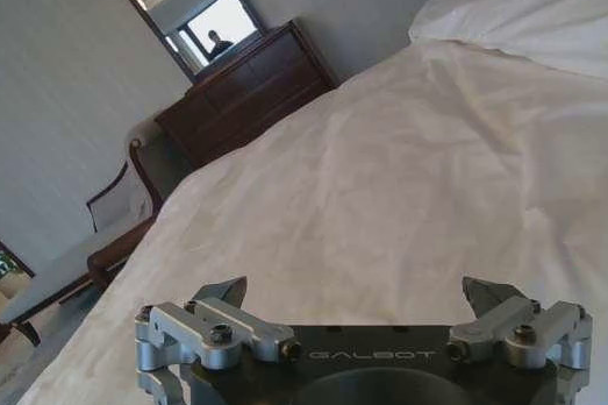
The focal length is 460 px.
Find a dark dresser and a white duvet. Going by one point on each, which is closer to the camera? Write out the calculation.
Dark dresser: pixel (278, 73), depth ≈ 302.2 cm
White duvet: pixel (459, 160), depth ≈ 58.7 cm
Depths: 58.7 < 302.2
Closer: white duvet
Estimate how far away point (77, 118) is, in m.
3.595
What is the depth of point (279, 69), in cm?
301.1
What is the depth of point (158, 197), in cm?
306.2
